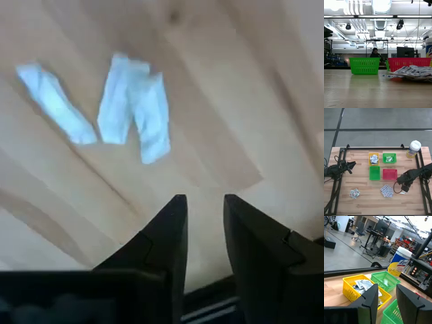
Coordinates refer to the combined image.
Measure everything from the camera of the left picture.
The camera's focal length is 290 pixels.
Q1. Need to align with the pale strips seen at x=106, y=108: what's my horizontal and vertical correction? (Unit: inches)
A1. You'd go 2.3 inches left and 0.9 inches up.

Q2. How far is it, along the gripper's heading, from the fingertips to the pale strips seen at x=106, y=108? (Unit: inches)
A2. Estimated 3.2 inches.

